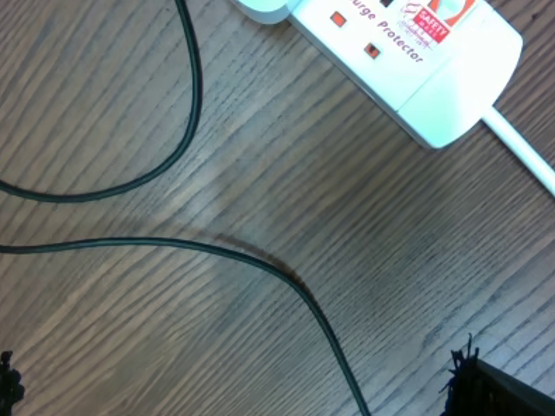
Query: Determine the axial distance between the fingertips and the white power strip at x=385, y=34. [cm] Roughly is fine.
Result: 16
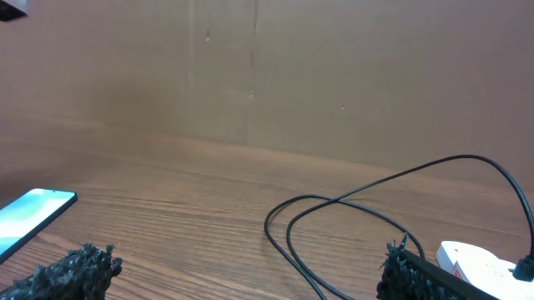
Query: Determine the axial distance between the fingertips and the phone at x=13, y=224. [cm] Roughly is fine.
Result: 22
